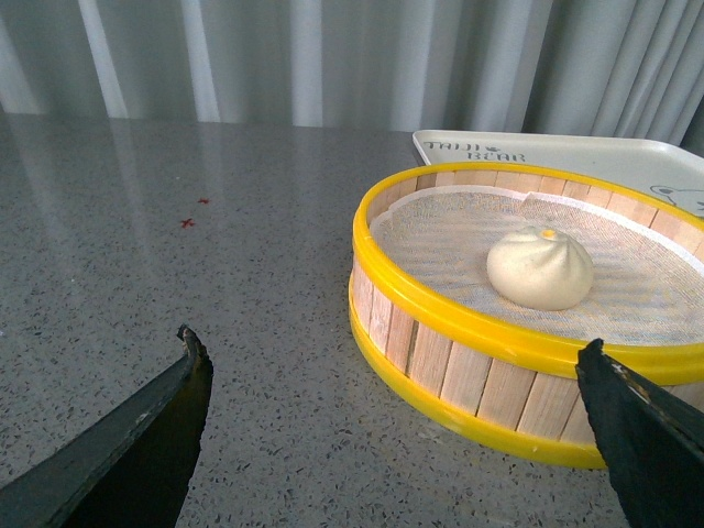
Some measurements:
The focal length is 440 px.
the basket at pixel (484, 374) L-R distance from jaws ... right: 1.9 inches
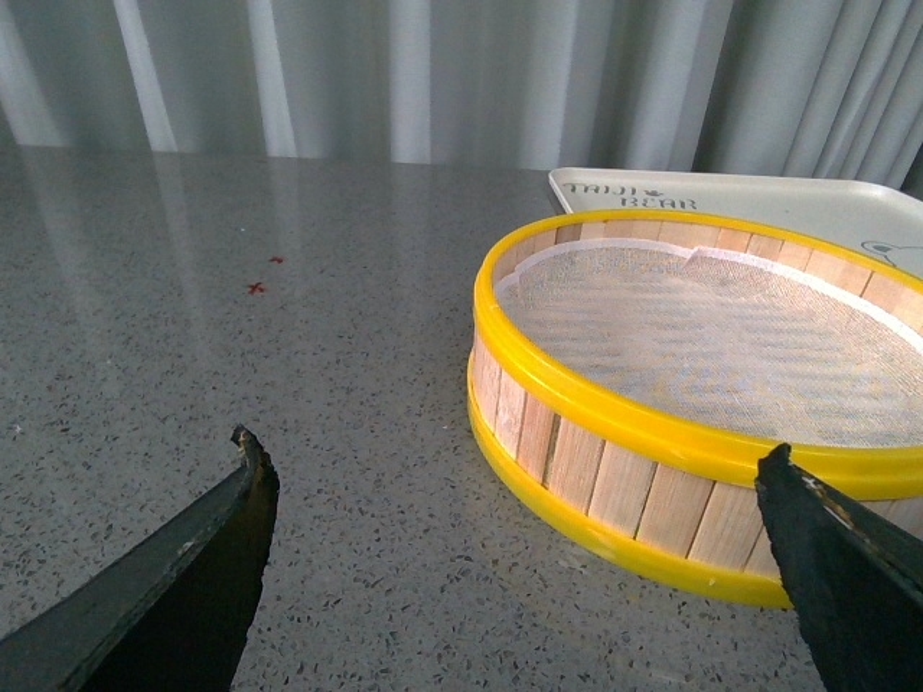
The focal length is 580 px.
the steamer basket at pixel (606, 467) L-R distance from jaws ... right: 1.6 inches
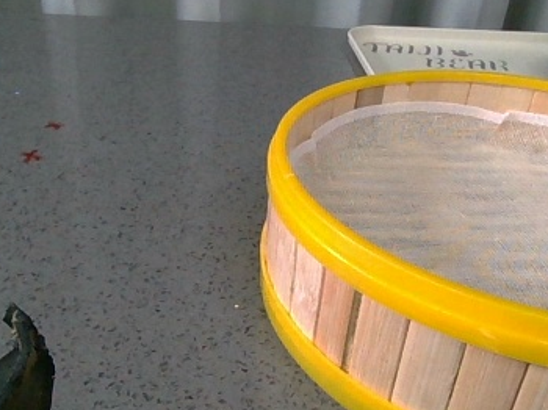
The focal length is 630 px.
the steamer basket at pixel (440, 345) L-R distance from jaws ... right: 1.9 inches
